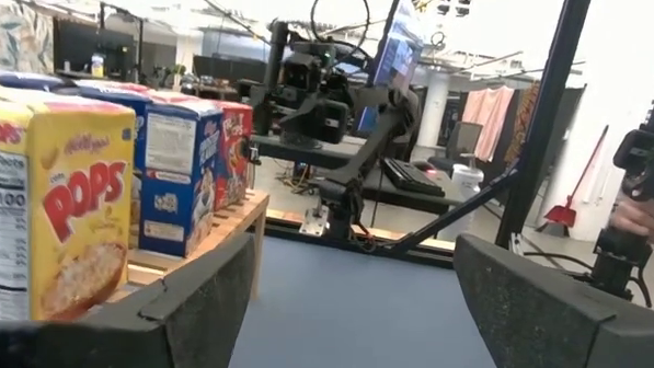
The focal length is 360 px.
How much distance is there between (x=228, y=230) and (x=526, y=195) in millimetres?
618

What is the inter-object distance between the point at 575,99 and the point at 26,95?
15.245 ft

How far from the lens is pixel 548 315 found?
6.8 cm

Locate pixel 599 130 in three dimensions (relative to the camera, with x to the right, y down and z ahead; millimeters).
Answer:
(2835, -553, 3685)

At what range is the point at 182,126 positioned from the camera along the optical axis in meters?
0.265

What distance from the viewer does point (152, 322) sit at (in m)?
0.057

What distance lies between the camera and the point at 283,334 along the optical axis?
0.471 m

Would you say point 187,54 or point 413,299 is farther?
point 187,54

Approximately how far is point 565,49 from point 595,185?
12.867 feet

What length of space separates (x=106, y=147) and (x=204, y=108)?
0.094 metres

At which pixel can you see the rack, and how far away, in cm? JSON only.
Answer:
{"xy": [234, 221], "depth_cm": 39.1}

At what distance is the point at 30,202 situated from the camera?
157mm

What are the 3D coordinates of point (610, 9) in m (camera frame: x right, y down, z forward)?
(2.872, -1.771, 3.604)

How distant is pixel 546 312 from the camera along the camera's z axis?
6.9 cm

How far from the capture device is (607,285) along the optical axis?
2.469 feet

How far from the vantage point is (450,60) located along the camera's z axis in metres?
4.648

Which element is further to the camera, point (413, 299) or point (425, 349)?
point (413, 299)

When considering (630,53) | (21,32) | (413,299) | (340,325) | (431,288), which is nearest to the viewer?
(340,325)
